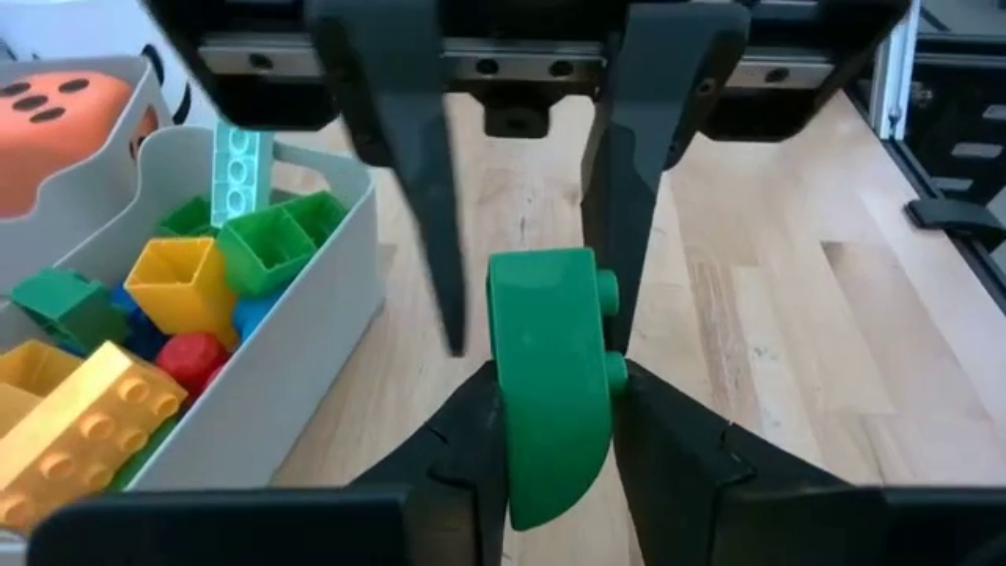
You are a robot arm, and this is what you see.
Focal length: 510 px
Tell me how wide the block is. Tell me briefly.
About 2.3 cm across.
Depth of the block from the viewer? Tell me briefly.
9.0 cm, roughly.
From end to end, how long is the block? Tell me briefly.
4.6 cm.
